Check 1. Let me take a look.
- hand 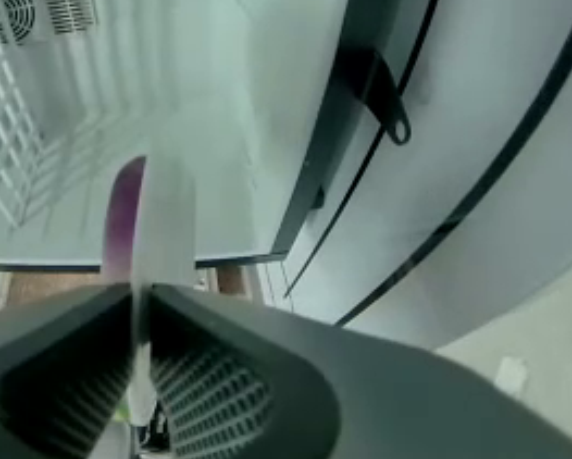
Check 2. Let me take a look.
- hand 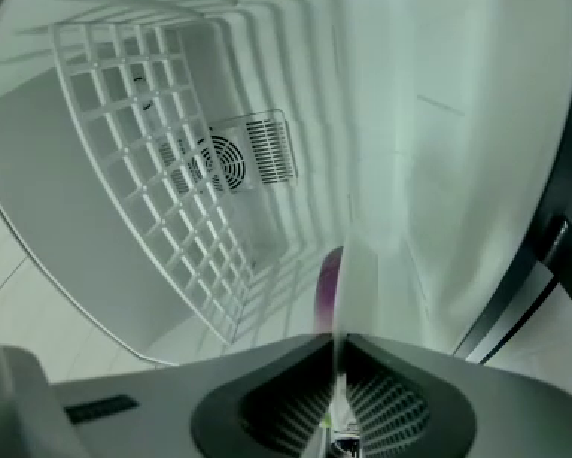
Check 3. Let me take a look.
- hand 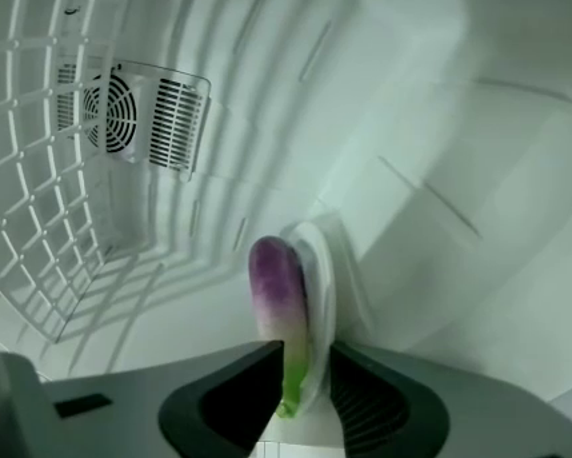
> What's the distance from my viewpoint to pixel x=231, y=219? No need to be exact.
approximately 242 millimeters
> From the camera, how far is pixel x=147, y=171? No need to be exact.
approximately 207 millimeters
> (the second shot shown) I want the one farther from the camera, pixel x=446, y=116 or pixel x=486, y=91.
pixel x=446, y=116
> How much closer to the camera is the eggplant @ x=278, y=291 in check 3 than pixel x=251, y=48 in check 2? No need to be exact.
76 millimeters
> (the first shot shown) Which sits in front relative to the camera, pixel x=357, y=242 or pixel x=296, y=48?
pixel x=296, y=48
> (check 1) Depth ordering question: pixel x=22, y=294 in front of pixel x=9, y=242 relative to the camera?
no
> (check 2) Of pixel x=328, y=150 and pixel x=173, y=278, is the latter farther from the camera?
no
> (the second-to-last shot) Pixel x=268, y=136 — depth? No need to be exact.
approximately 286 millimeters
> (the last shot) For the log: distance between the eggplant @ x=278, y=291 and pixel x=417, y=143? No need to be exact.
approximately 138 millimeters
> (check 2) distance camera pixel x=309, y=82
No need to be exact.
approximately 234 millimeters
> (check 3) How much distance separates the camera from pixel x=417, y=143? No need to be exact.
approximately 104 millimeters
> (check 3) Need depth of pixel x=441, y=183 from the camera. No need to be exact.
approximately 80 millimeters
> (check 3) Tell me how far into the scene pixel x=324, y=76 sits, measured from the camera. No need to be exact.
approximately 149 millimeters
